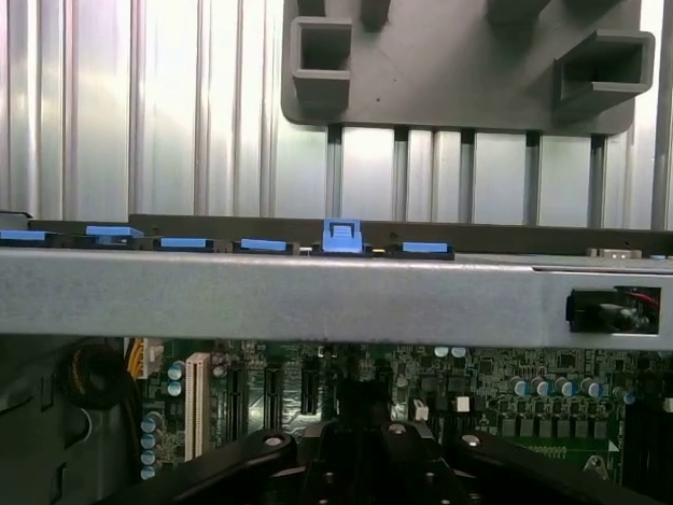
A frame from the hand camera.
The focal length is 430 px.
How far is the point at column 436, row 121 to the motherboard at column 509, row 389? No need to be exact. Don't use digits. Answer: Sixteen centimetres
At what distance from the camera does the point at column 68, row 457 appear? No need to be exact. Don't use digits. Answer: Eighteen centimetres
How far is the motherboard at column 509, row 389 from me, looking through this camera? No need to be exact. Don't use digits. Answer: Twenty-four centimetres
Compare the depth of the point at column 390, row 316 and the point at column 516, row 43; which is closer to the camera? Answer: The point at column 390, row 316
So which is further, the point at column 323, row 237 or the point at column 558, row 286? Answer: The point at column 323, row 237
